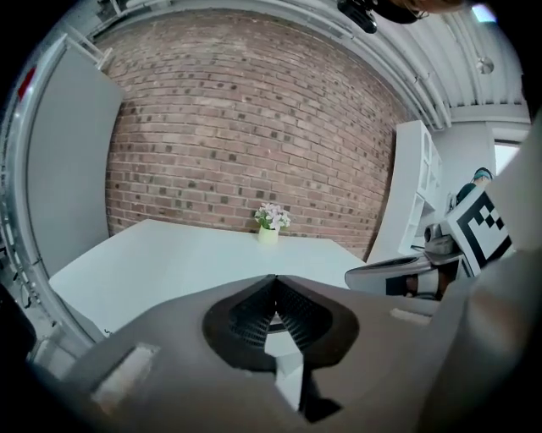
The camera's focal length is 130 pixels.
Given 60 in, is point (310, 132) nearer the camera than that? Yes.
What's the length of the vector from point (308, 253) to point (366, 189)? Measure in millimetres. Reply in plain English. Between point (308, 253) and point (366, 189), the distance is 766 mm.
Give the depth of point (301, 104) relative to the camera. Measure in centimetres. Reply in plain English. From the viewpoint of this photo, point (301, 104) is 62.3 cm away.
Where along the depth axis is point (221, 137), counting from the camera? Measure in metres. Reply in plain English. From the viewpoint of this photo, point (221, 137) is 0.579 m away.
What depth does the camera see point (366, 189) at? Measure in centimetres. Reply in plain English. From where the picture was taken, point (366, 189) is about 89.5 cm away.
